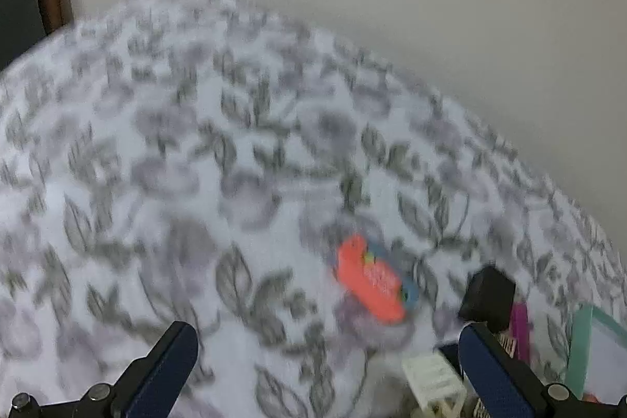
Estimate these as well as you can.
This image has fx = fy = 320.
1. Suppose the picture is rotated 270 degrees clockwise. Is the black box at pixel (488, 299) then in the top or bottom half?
top
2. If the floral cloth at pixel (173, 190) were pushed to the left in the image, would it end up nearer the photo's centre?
no
